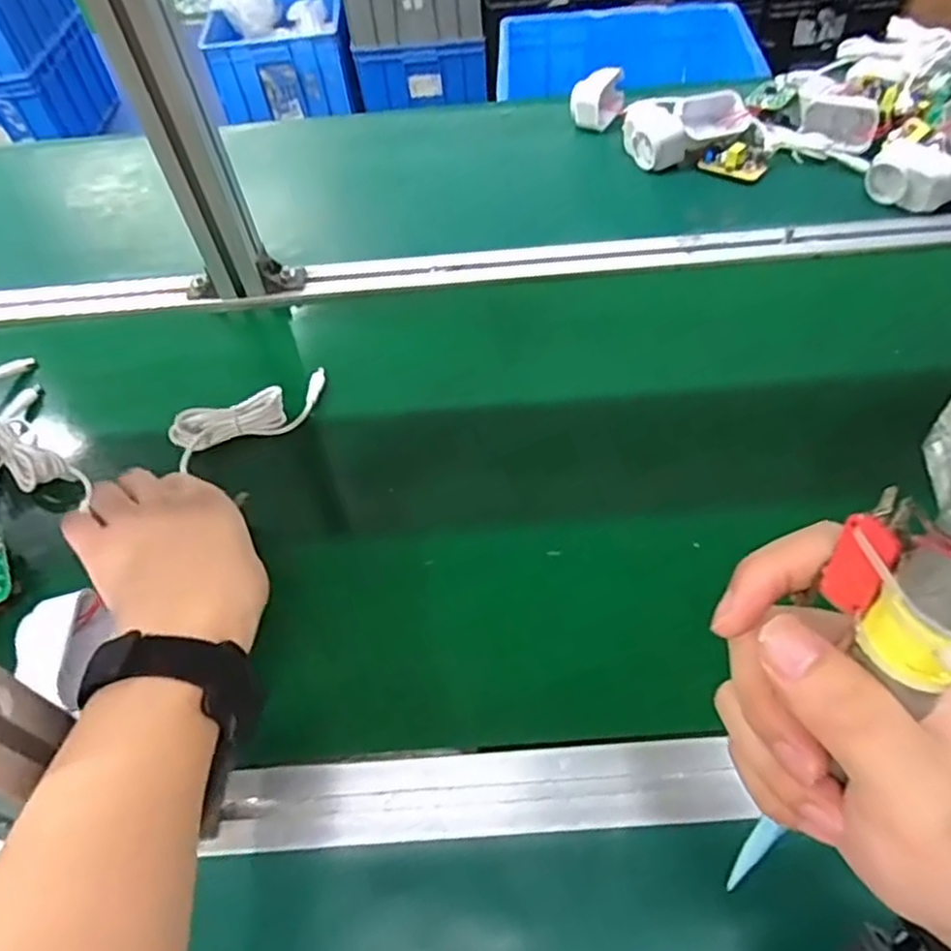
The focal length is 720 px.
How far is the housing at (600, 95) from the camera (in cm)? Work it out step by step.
Edges: (602, 67), (602, 132)
True size ≈ 7.0 cm
Size in pixels = 132 − 67 = 65 px
Depth = focal length × true size ÷ size in pixels = 720 × 7.0 ÷ 65 = 77.5 cm
